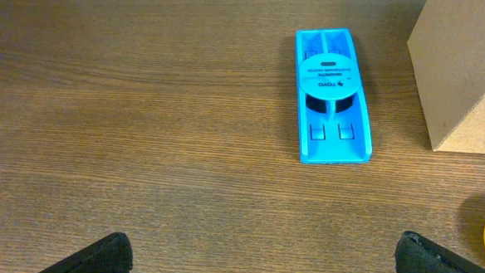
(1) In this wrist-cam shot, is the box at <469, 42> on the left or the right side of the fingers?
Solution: Right!
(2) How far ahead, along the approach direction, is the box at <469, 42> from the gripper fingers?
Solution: 11.4cm from the fingertips.
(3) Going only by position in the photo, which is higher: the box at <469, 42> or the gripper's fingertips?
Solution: The box at <469, 42> is higher in the photo.
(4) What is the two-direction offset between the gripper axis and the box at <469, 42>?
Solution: Shift 13.1cm to the right and 5.9cm up.
